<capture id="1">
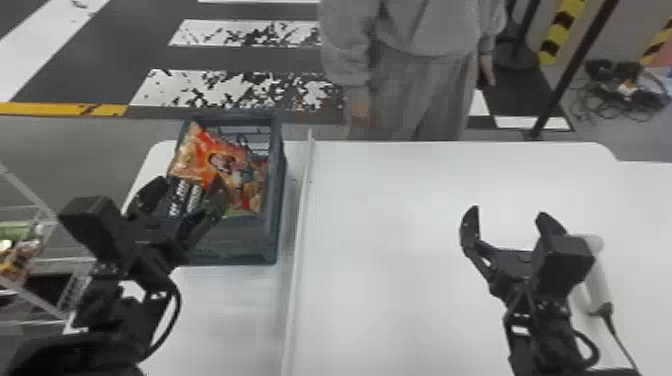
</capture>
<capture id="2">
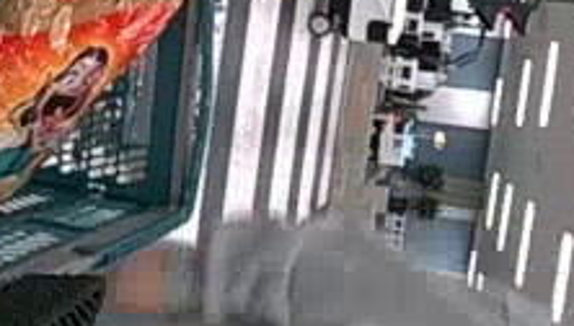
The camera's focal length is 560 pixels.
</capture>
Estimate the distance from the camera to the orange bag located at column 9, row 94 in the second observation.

I'd say 0.28 m.

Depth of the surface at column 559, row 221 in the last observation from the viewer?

It's roughly 6.44 m from the lens.

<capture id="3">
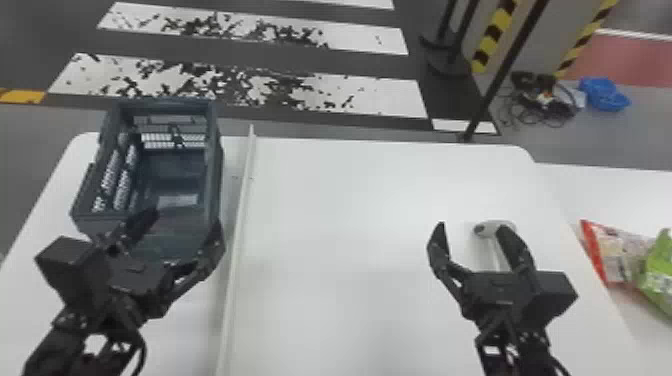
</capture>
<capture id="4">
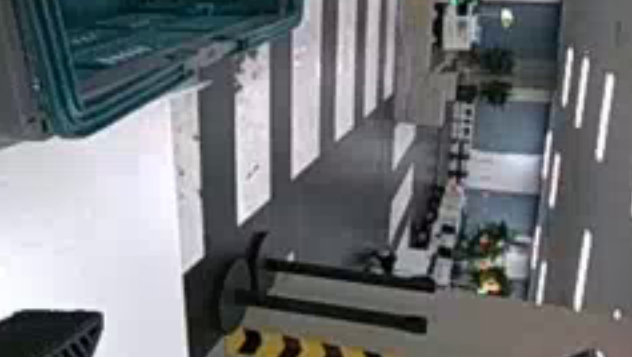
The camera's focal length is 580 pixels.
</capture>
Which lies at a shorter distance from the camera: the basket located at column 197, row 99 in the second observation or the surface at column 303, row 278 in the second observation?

The basket located at column 197, row 99 in the second observation, it seems.

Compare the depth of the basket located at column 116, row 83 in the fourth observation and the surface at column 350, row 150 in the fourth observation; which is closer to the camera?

the basket located at column 116, row 83 in the fourth observation

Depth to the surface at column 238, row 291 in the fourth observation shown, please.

The camera is 2.63 m from the surface at column 238, row 291 in the fourth observation shown.

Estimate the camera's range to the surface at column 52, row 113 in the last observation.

Somewhere near 0.21 m.

